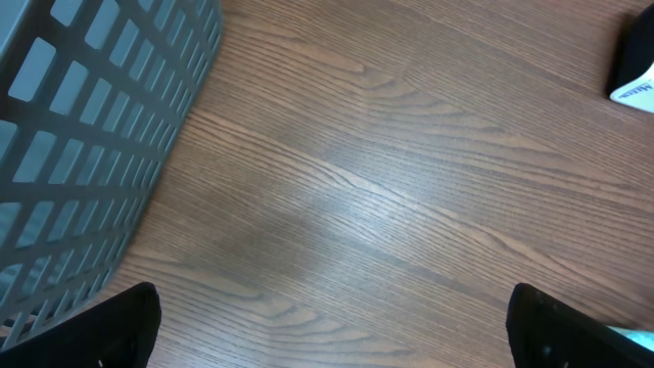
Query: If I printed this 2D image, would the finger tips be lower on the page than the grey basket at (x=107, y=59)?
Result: Yes
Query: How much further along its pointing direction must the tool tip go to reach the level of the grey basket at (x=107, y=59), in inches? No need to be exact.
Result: 5 in
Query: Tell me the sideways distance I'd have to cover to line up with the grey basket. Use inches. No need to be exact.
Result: 5 in to the left
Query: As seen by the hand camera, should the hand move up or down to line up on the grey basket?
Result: Up
